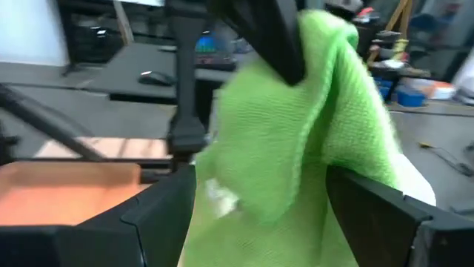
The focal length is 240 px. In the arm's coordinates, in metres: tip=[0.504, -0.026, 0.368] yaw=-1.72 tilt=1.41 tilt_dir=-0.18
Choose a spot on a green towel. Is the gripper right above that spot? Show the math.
Green towel: pixel (304, 127)
Spot straight below the gripper: (261, 190)
Offset right in the picture ≈ 0.012 m
Offset up in the picture ≈ 0.006 m
Picture right, in the arm's axes = (cos(yaw), sin(yaw)) = (cos(-1.72), sin(-1.72)) = (-0.149, -0.989)
Picture up, in the arm's axes = (-sin(yaw), cos(yaw)) = (0.989, -0.149)
Move = offset right × picture right + offset up × picture up = 0.012 × (-0.149, -0.989) + 0.006 × (0.989, -0.149) = (0.004, -0.013) m
Goal = tip + move = (0.504, -0.026) + (0.004, -0.013) = (0.508, -0.039) m
Distance to move = √(0.004² + (-0.013)²) = 0.014 m
Lined up (within 0.02 m)? 0.014 < 0.02, so yes
